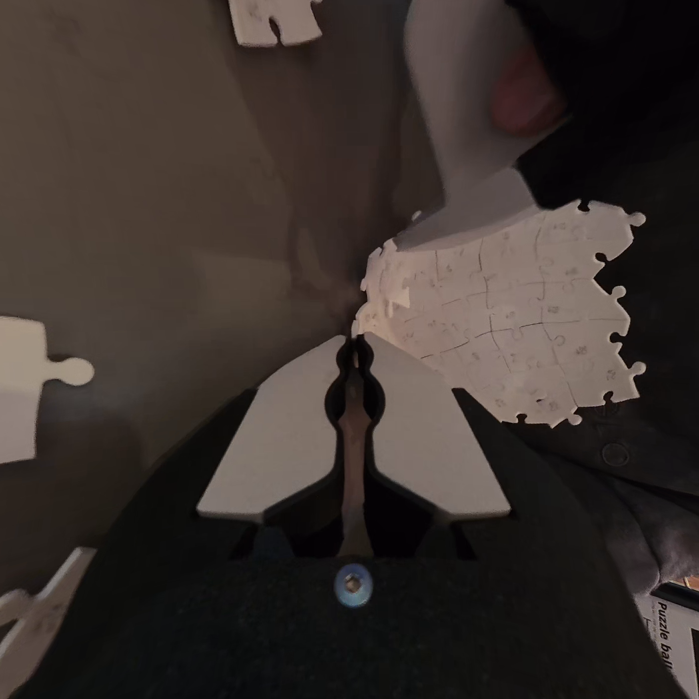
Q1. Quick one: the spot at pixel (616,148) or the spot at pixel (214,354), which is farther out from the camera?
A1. Of the spot at pixel (214,354) and the spot at pixel (616,148), the more remote from the camera is the spot at pixel (214,354).

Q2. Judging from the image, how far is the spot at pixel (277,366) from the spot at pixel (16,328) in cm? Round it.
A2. The vector from the spot at pixel (277,366) to the spot at pixel (16,328) has a length of 7 cm.

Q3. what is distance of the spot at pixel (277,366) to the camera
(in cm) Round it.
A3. The distance between the lens and the spot at pixel (277,366) is 12 cm.

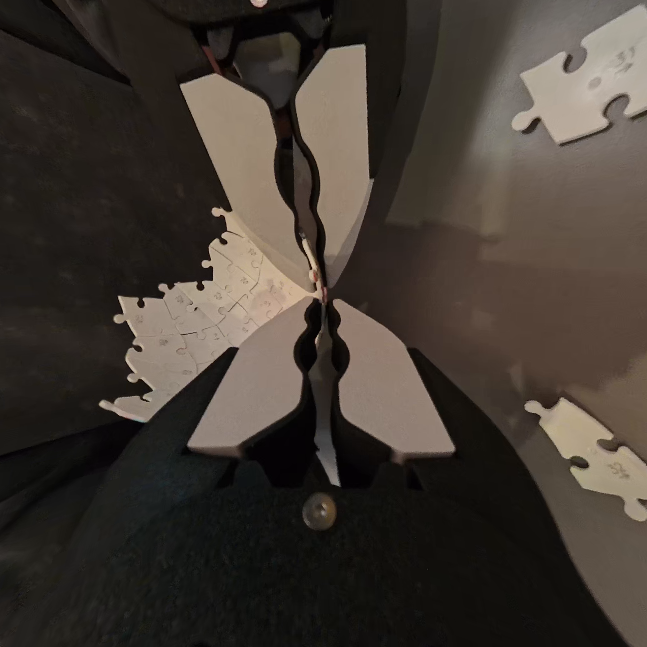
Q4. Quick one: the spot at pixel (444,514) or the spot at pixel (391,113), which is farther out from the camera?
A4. Of the spot at pixel (391,113) and the spot at pixel (444,514), the more remote from the camera is the spot at pixel (391,113).

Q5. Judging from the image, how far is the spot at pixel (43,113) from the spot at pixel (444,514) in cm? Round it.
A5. The vector from the spot at pixel (43,113) to the spot at pixel (444,514) has a length of 36 cm.

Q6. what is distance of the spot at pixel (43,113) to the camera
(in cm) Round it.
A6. The distance between the lens and the spot at pixel (43,113) is 22 cm.

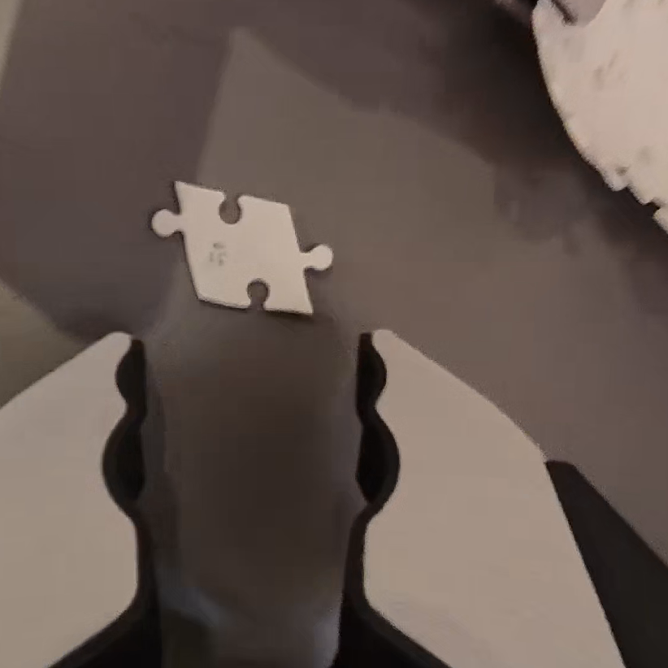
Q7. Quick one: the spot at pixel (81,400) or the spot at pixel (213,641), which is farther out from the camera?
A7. Of the spot at pixel (213,641) and the spot at pixel (81,400), the more remote from the camera is the spot at pixel (213,641).

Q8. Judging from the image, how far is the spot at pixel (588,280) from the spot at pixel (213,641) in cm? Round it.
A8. The vector from the spot at pixel (588,280) to the spot at pixel (213,641) has a length of 13 cm.

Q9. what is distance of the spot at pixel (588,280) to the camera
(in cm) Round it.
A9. The distance between the lens and the spot at pixel (588,280) is 18 cm.

